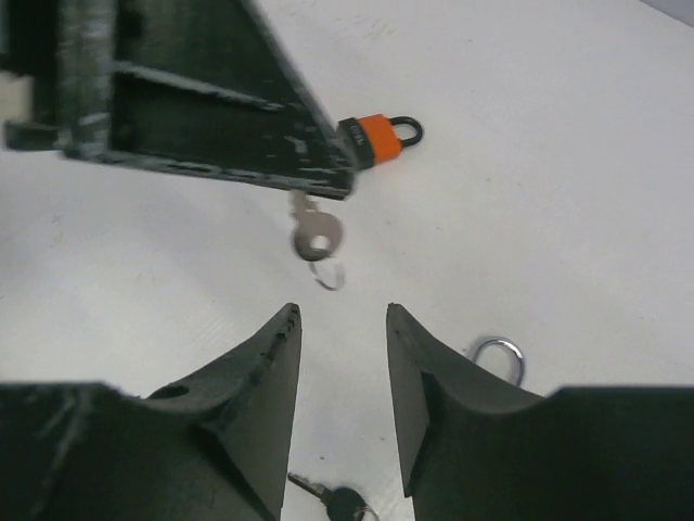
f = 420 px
Query: Between the spot at x=46, y=291 and the spot at x=45, y=404, which is nearer the lens?
Result: The spot at x=45, y=404.
Query: Between the spot at x=676, y=322 and the spot at x=304, y=160, which is nearer the lens?
Result: The spot at x=304, y=160.
Query: Between the spot at x=107, y=159 and the spot at x=658, y=178, which is nearer the lens?
Result: The spot at x=107, y=159.
Query: Tell me the distance from the viewpoint to the spot at x=120, y=190. Give it in millimetres.
Result: 353 millimeters.
Query: Tell me how far it is between the spot at x=120, y=190 and the spot at x=107, y=159. Give it in millimetres.
Result: 283 millimeters.
